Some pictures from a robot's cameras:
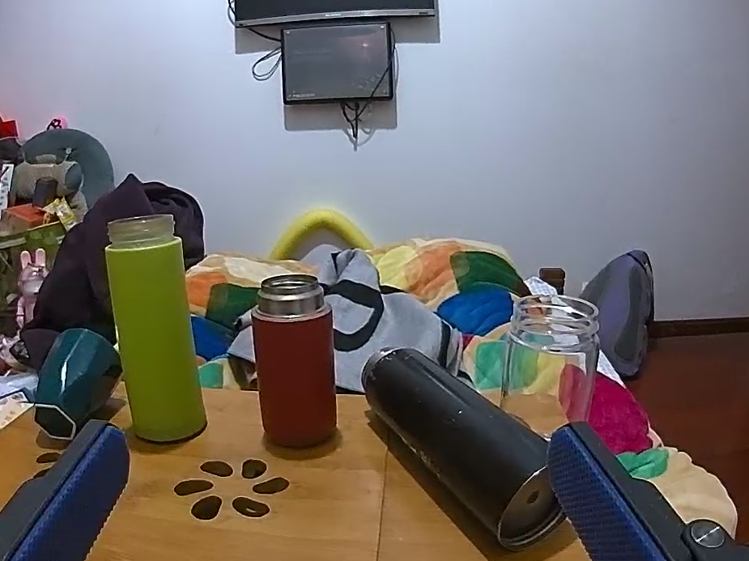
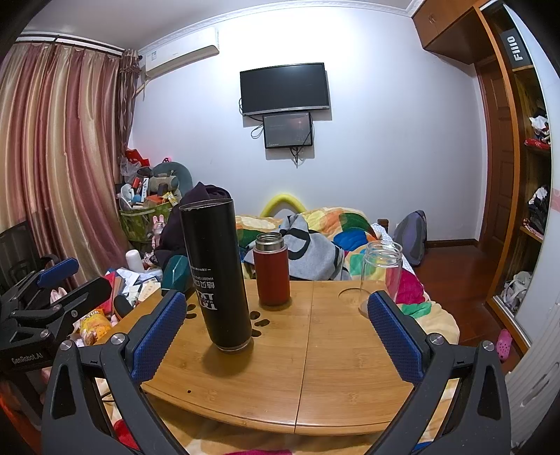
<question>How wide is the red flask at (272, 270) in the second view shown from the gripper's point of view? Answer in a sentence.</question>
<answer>Side to side, the width of the red flask at (272, 270) in the second view shown is about 5.8 centimeters.</answer>
